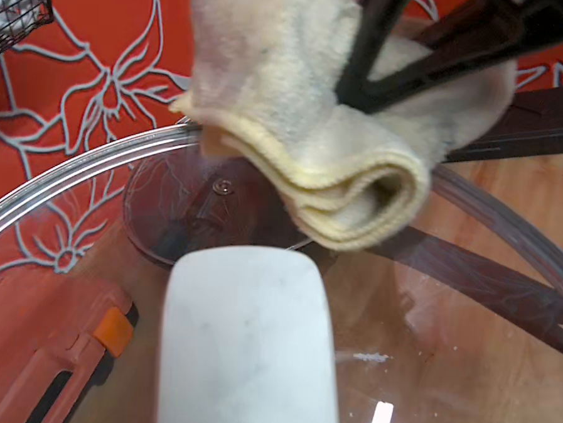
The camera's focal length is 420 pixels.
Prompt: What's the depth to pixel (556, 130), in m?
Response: 0.47

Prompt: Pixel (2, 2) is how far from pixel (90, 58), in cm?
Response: 25

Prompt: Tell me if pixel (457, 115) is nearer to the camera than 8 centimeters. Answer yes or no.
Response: no

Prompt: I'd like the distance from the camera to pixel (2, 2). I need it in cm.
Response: 34

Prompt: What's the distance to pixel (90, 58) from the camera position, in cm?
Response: 58

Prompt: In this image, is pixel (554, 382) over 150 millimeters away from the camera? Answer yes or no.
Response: yes

